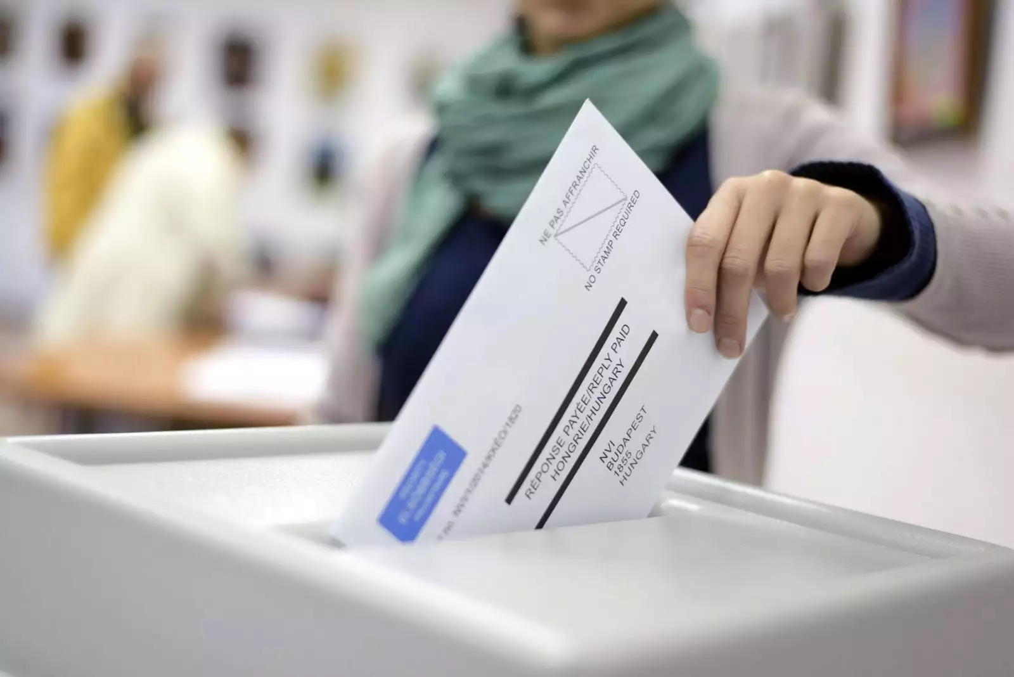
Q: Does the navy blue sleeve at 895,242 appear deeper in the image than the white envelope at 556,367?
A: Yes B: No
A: A: Yes
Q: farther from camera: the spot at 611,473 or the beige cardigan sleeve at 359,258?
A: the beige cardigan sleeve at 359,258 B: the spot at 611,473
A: A: the beige cardigan sleeve at 359,258
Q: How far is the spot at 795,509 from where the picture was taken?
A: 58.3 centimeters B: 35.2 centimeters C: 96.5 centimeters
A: C: 96.5 centimeters
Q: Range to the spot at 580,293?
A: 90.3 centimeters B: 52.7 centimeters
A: A: 90.3 centimeters
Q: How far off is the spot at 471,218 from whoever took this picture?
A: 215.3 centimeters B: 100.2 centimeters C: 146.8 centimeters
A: C: 146.8 centimeters
